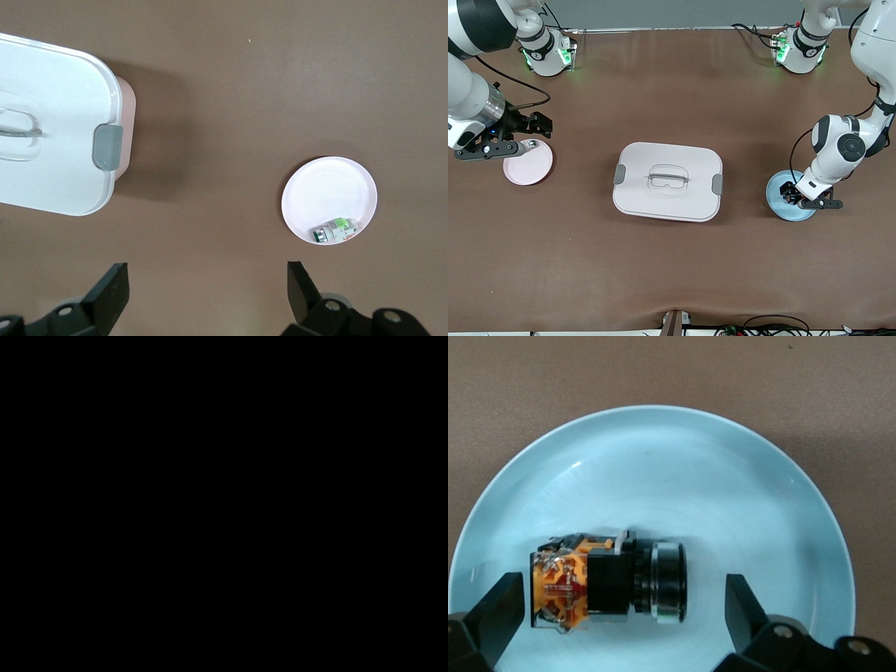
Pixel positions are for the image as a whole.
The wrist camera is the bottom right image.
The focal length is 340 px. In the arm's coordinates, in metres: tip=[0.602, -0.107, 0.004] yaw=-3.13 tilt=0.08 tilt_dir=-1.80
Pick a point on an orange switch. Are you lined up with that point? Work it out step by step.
Orange switch: at (609, 580)
Going straight down, the gripper lands at: (624, 592)
Gap right in the image ~ -0.005 m
Gap up in the image ~ 0.013 m
Image right, in the arm's axes = (cos(yaw), sin(yaw)) = (cos(-3.13), sin(-3.13)) = (-1.000, -0.012)
Image up, in the arm's axes = (-sin(yaw), cos(yaw)) = (0.012, -1.000)
Move = gap right * image right + gap up * image up = -0.005 * (-1.000, -0.012) + 0.013 * (0.012, -1.000) = (0.005, -0.013) m
Goal = tip + move = (0.602, -0.107) + (0.005, -0.013) = (0.607, -0.120) m
Length of the move = sqrt(0.005**2 + (-0.013)**2) = 0.014 m
Lined up (within 0.02 m)? 0.014 < 0.02, so yes
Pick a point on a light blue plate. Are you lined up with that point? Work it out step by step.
Light blue plate: at (652, 469)
Going straight down, the gripper lands at: (624, 592)
Gap right in the image ~ 0.015 m
Gap up in the image ~ 0.059 m
Image right, in the arm's axes = (cos(yaw), sin(yaw)) = (cos(-3.13), sin(-3.13)) = (-1.000, -0.012)
Image up, in the arm's axes = (-sin(yaw), cos(yaw)) = (0.012, -1.000)
Move = gap right * image right + gap up * image up = 0.015 * (-1.000, -0.012) + 0.059 * (0.012, -1.000) = (-0.014, -0.059) m
Goal = tip + move = (0.602, -0.107) + (-0.014, -0.059) = (0.588, -0.166) m
Length of the move = sqrt((-0.014)**2 + (-0.059)**2) = 0.061 m
Lined up (within 0.02 m)? 0.061 >= 0.02, so no
